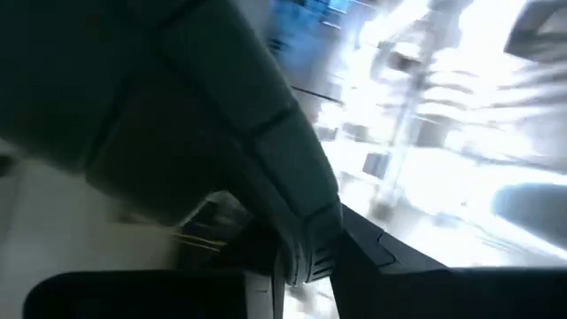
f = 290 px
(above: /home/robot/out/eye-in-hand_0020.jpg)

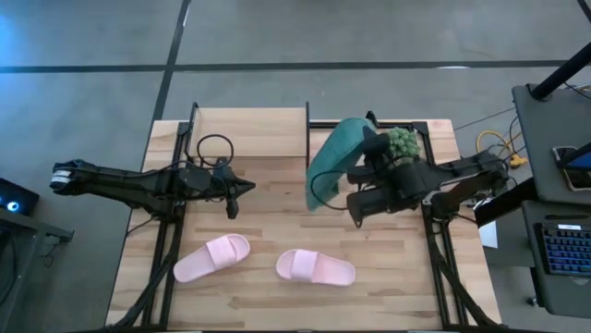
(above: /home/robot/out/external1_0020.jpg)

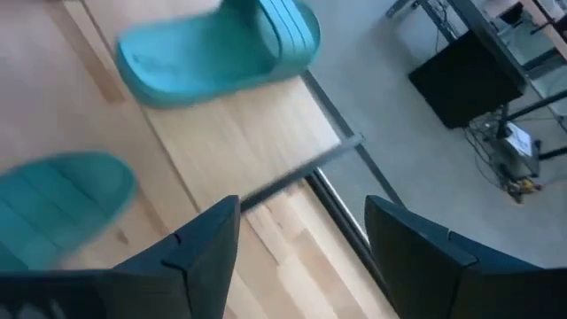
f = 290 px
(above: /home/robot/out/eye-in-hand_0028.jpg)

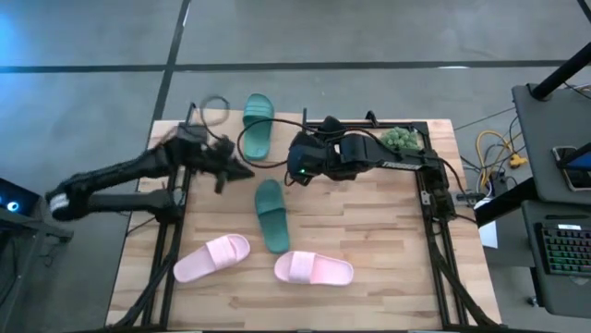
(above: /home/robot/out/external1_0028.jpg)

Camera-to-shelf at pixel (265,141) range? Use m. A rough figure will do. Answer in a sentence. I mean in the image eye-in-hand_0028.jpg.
I'd estimate 0.3 meters.
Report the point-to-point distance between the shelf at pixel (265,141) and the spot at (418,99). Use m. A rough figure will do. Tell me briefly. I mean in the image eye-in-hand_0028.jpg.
Around 2.4 meters, point to point.
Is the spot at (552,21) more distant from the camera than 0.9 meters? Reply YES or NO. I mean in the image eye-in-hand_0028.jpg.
YES
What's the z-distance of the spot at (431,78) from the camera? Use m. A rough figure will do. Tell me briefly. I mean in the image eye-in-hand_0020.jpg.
Somewhere near 3.0 meters.
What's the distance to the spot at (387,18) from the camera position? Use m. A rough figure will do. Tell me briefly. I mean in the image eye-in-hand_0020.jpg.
Somewhere near 3.1 meters.
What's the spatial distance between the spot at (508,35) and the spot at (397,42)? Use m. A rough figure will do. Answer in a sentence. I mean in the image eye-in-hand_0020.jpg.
That's roughly 1.0 meters.
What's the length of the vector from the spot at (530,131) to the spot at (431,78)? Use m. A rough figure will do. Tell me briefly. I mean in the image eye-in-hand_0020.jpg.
1.0 meters or so.
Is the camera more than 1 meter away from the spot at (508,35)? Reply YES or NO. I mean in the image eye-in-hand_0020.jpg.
YES
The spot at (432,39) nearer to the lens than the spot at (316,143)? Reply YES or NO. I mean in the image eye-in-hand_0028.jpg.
NO
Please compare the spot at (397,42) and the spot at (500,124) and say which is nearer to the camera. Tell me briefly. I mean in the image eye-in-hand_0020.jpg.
The spot at (500,124), it seems.
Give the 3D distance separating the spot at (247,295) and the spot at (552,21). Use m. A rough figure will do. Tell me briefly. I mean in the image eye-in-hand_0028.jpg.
Around 2.8 meters, point to point.
